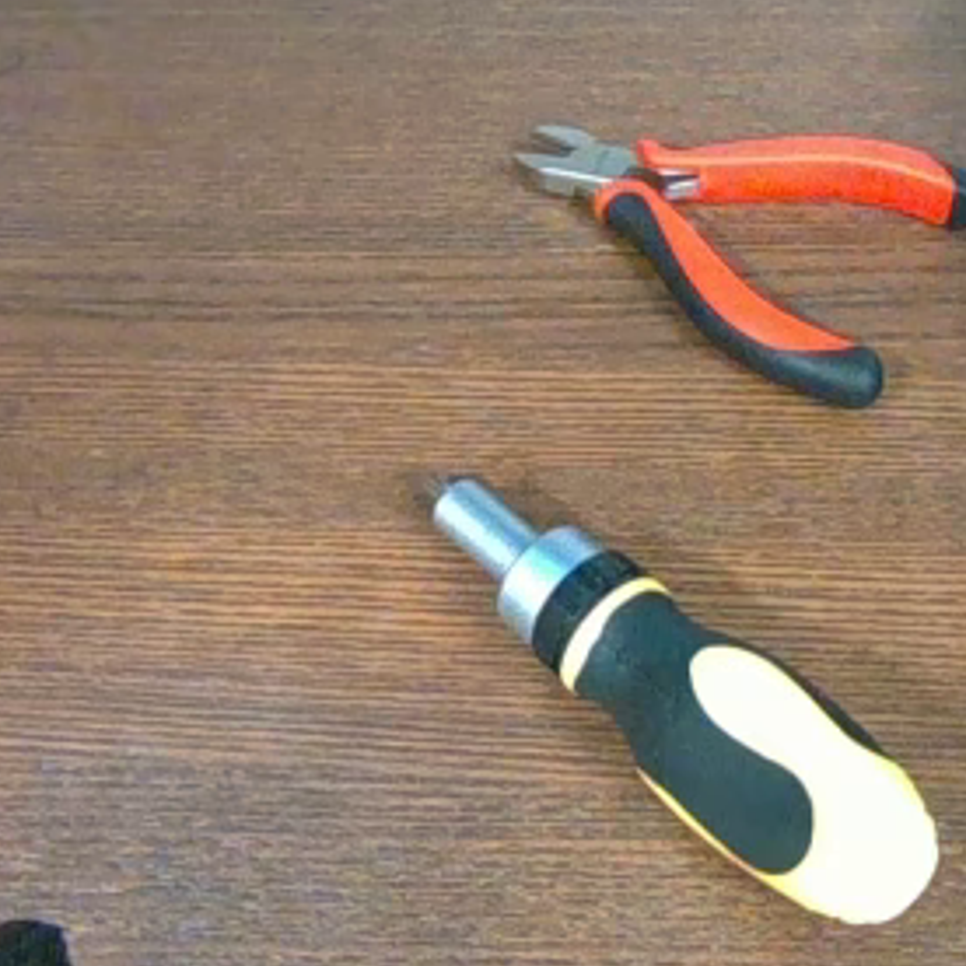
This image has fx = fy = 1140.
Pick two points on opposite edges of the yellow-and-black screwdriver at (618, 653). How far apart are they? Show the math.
True span ≈ 11.3 cm
Edge pixels: (434, 510), (923, 891)
Span in pixels = √((923 − 434)² + (891 − 510)²) = 620 px
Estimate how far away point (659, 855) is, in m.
0.197
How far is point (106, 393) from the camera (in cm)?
25.4
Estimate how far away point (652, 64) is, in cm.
30.6
